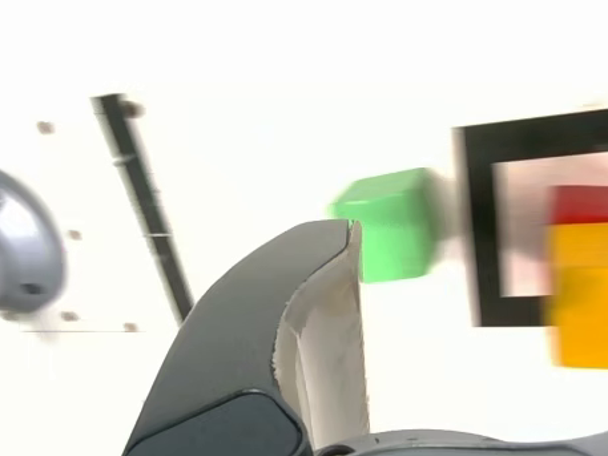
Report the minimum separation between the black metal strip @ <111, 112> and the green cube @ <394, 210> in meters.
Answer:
0.125 m
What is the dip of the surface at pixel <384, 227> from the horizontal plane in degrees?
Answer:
1 deg
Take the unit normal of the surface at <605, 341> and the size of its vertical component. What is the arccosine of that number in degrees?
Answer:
1 deg
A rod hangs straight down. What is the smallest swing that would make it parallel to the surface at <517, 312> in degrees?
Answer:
90 deg
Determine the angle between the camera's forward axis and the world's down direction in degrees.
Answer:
31 deg
